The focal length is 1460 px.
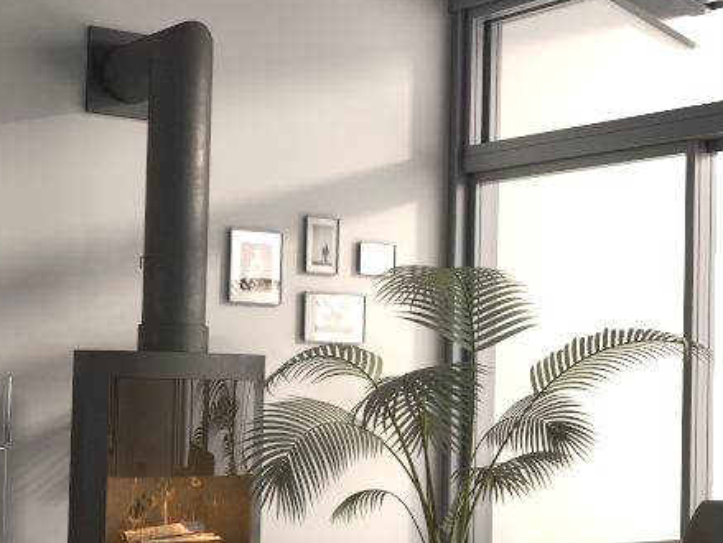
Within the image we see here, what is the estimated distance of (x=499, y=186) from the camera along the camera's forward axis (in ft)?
25.7

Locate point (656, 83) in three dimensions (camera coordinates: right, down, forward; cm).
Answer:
(174, -111, 856)

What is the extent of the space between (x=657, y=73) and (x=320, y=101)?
239cm

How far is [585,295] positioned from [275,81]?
7.40ft

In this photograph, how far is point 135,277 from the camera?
6607mm

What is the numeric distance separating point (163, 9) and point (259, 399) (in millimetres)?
1878

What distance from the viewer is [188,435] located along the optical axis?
19.4ft

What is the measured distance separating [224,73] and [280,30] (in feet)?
1.28

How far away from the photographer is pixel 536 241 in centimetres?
797

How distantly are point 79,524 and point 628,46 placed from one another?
4403 mm

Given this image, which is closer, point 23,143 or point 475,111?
point 23,143

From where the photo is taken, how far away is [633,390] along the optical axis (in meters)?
8.35

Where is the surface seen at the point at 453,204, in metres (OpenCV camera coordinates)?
(0.48, -0.35, 7.59)

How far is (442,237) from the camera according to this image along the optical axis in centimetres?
760

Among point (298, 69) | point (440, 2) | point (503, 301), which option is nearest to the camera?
point (503, 301)

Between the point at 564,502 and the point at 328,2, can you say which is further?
the point at 564,502

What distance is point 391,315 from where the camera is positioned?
24.3ft

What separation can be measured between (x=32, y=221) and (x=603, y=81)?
353 centimetres

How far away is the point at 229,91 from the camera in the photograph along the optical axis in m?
6.93

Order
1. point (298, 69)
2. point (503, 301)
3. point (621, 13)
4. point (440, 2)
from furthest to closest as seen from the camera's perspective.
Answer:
point (621, 13) → point (440, 2) → point (298, 69) → point (503, 301)

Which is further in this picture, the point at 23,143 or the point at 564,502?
the point at 564,502

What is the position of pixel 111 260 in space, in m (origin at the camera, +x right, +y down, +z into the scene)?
(-1.11, -0.05, 6.54)

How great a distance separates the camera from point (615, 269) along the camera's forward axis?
27.2 ft
